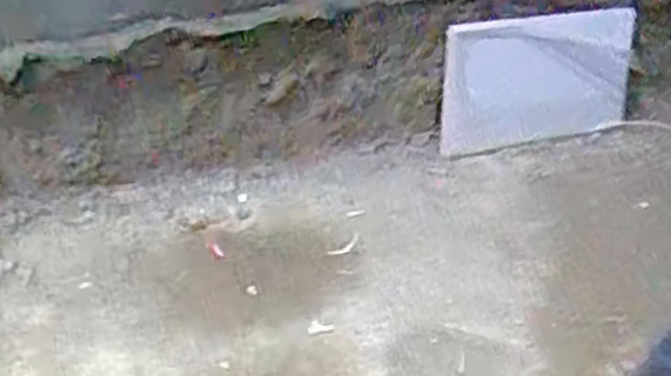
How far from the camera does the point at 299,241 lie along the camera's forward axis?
1.149 meters

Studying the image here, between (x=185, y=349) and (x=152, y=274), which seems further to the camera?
(x=152, y=274)

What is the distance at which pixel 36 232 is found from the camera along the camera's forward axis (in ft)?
3.667

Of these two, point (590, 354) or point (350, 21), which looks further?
point (350, 21)

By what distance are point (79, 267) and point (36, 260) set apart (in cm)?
5.3

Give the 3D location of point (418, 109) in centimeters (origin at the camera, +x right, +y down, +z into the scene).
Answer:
(13.7, -13.0, 135.9)

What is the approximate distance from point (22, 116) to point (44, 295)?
25.3 centimetres

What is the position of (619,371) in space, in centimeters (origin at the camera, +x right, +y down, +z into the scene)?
(33.1, 21.4, 95.7)

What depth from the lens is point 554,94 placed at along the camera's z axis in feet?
4.601

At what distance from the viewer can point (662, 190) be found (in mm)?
1292

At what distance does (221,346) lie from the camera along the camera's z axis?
3.156 ft

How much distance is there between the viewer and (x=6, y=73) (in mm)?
1060

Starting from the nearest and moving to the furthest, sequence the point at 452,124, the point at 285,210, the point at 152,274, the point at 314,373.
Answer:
the point at 314,373
the point at 152,274
the point at 285,210
the point at 452,124

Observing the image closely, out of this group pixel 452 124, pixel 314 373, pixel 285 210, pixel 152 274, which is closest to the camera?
pixel 314 373

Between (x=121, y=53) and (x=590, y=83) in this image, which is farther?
(x=590, y=83)

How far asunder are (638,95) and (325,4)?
66.7cm

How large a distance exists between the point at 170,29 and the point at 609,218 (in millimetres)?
704

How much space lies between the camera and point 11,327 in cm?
96.8

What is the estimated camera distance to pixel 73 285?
104.3 centimetres

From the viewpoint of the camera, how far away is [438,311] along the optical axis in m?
1.027

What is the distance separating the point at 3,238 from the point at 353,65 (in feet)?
1.789

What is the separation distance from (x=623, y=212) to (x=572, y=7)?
0.346m

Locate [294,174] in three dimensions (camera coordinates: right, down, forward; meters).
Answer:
(-0.065, -0.022, 1.313)
